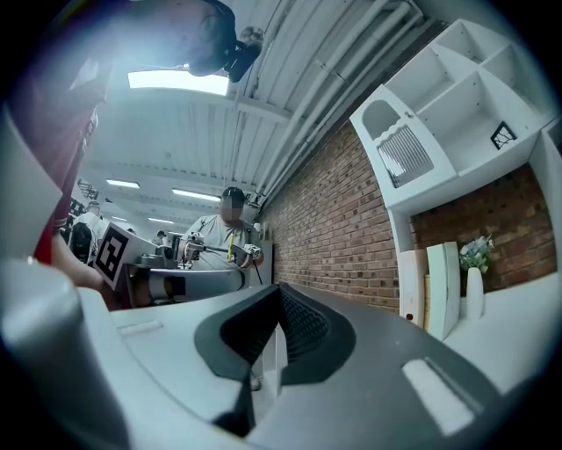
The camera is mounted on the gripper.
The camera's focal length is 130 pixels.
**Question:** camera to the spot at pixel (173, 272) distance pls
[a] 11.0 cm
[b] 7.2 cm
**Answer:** a

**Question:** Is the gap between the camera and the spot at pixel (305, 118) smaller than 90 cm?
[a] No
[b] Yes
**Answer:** a

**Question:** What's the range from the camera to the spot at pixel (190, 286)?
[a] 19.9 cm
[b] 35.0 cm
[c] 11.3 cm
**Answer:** c

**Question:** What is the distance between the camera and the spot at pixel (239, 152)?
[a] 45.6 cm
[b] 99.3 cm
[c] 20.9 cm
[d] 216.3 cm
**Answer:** d

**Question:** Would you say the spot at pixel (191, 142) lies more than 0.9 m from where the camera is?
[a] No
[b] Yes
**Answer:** b

